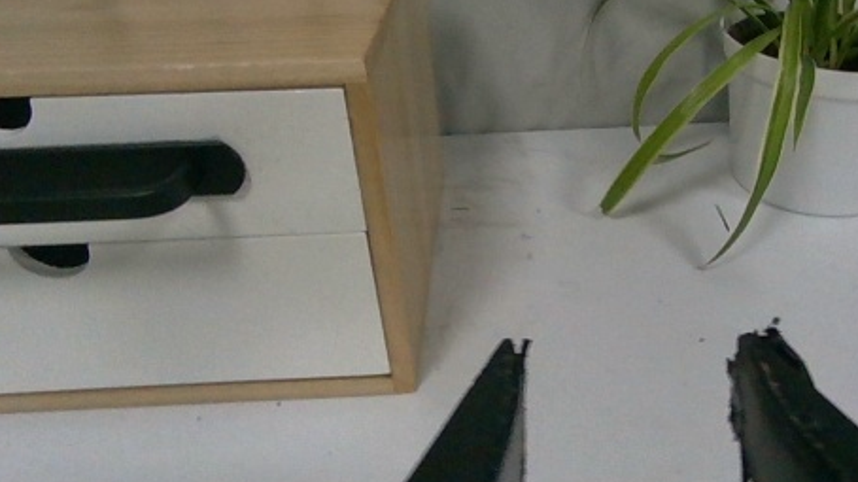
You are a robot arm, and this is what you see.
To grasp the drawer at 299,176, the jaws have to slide left.
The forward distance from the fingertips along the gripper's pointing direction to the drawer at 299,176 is 23 cm.
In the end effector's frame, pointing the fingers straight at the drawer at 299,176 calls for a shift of 12 cm left and 11 cm down.
